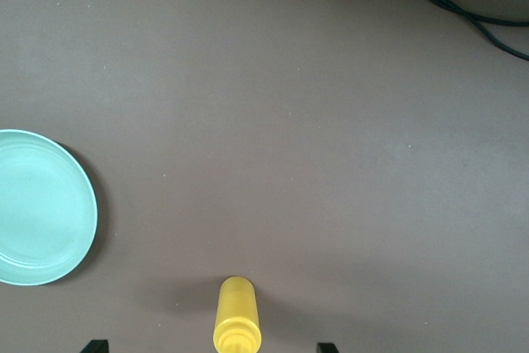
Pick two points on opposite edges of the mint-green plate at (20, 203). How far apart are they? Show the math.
Actual size ~ 19.8 cm
Opposite edges: (21, 131), (21, 284)
Apparent size = 284 - 131 = 153 px
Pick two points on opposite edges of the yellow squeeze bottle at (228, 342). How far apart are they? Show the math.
Actual size ~ 4.5 cm
Opposite edges: (213, 338), (256, 351)
Apparent size = sqrt((256 - 213)**2 + (351 - 338)**2) = 45 px
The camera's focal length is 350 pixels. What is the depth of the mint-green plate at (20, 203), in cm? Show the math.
Distance from the camera = focal length * actual size / apparent size = 350 * 19.8 / 153 = 45.3 cm
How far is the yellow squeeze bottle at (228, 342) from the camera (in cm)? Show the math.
Distance from the camera = focal length * actual size / apparent size = 350 * 4.5 / 45 = 35.0 cm
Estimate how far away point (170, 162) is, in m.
0.46
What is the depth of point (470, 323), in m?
0.49
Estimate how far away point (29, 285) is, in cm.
48.7
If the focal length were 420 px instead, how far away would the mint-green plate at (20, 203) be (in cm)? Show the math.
Distance from the camera = focal length * actual size / apparent size = 420 * 19.8 / 153 = 54.4 cm
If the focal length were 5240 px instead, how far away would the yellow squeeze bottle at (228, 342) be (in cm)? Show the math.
Distance from the camera = focal length * actual size / apparent size = 5240 * 4.5 / 45 = 524.0 cm
